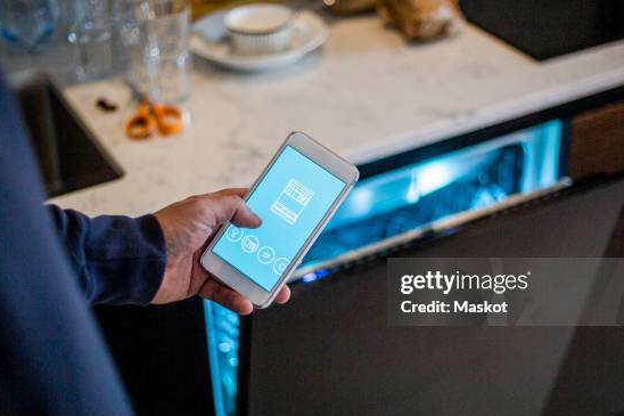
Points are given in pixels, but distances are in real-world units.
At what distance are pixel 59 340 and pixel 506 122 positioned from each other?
84 centimetres

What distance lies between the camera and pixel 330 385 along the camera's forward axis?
1.02 metres

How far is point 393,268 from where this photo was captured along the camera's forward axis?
94 cm

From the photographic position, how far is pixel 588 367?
4.35ft

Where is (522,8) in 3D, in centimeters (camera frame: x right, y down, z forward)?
(36, -34, 151)

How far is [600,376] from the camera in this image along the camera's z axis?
135 cm

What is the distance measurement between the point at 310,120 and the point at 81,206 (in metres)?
0.34

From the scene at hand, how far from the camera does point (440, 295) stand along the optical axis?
1.02m

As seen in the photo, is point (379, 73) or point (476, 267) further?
point (379, 73)

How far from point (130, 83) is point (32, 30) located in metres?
0.20

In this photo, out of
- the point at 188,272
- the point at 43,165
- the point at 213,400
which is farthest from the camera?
the point at 43,165

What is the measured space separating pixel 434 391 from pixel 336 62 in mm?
556

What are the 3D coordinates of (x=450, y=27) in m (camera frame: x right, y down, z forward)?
(0.22, -0.29, 1.42)

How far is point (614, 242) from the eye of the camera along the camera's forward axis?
132cm

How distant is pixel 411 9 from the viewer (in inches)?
54.8

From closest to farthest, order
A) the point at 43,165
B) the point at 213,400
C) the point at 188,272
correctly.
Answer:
the point at 188,272
the point at 213,400
the point at 43,165

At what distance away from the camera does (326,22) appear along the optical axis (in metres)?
1.52

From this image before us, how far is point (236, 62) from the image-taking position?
1.34 m

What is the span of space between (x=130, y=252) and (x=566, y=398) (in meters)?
0.77

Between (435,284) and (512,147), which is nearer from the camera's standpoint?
(435,284)

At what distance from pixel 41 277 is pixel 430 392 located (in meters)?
0.66

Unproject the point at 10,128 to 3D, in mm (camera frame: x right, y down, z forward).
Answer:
(-180, -48, 527)
